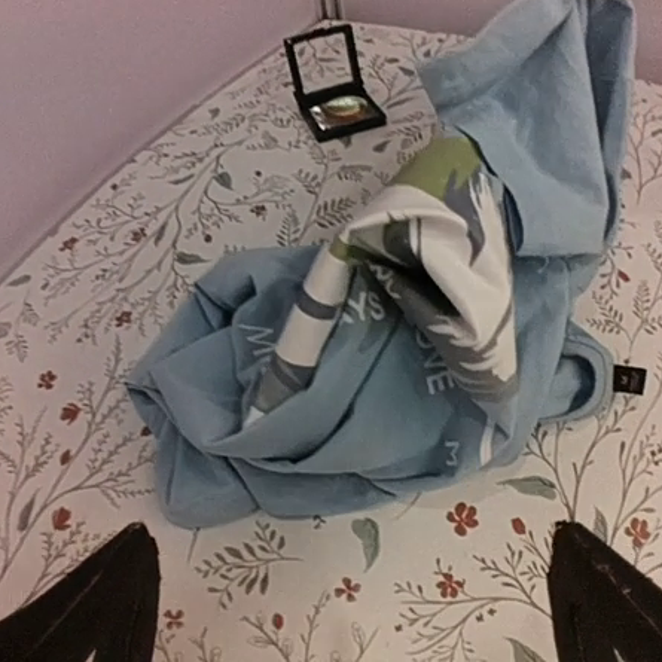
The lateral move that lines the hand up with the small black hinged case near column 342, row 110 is 0.011 m left.
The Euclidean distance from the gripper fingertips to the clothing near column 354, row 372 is 0.114 m.
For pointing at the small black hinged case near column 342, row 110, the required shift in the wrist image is up.
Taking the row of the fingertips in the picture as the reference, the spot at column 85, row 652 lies below it.
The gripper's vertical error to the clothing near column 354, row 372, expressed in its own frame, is 0.029 m down.
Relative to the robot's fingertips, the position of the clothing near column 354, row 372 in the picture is higher.
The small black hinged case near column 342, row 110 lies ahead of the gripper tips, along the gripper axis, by 0.437 m.
